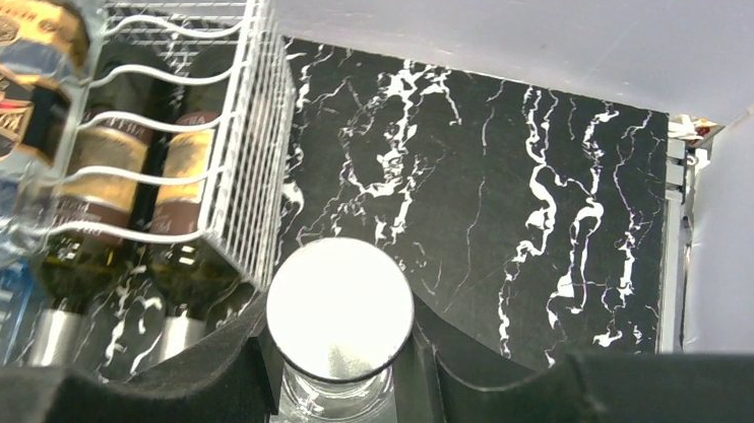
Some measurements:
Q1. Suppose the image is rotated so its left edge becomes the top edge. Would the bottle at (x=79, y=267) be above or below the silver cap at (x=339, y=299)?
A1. Above

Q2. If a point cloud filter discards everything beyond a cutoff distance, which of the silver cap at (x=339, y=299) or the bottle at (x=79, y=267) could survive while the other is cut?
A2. The silver cap

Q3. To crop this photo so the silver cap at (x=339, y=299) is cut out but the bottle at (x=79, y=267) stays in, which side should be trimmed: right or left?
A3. Right

